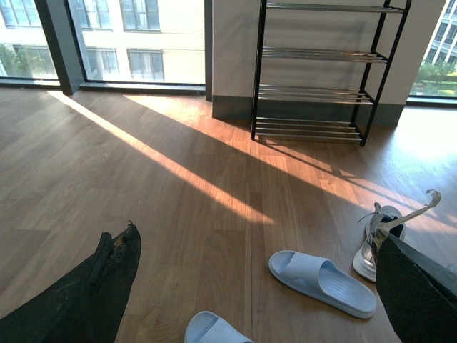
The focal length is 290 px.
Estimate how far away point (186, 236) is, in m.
0.769
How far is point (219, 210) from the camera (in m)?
0.850
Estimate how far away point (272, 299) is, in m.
0.633
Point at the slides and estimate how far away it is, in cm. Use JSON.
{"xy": [322, 282], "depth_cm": 62.9}
